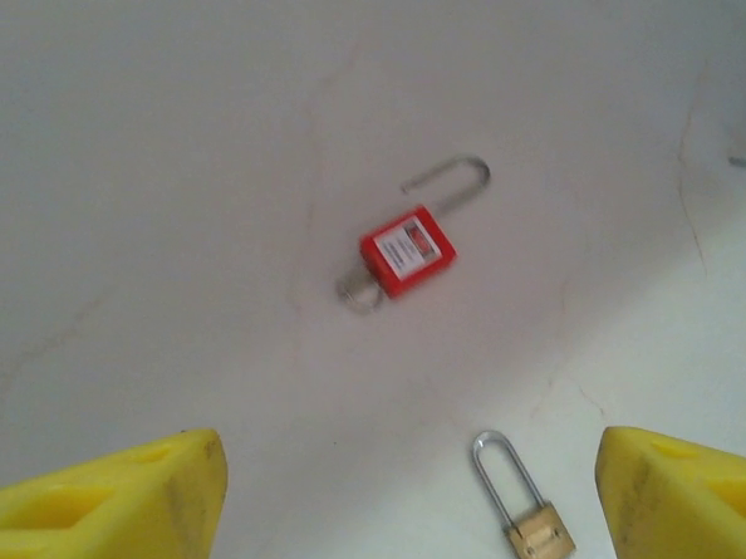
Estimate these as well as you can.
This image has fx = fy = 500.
Going by the picture alone, is the white label up or down from the padlock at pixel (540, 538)? Pick one.
A. down B. up
B
which direction does the white label need to be dragged to reach the padlock, right or left?
A. right B. left
A
do the fingertips overshoot the white label when the gripper goes 30 cm forward?
A. Yes B. No
A
